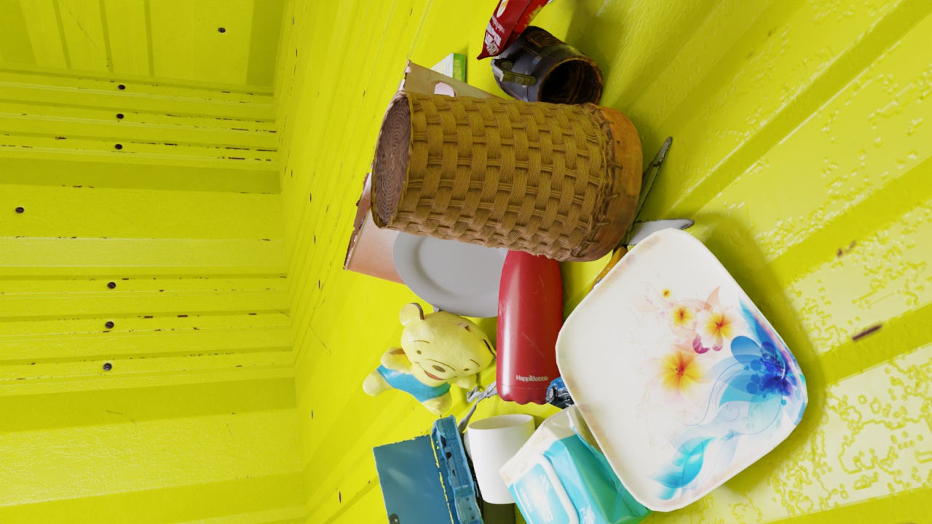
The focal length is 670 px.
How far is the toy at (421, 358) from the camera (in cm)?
95.6
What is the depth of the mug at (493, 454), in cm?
81.6
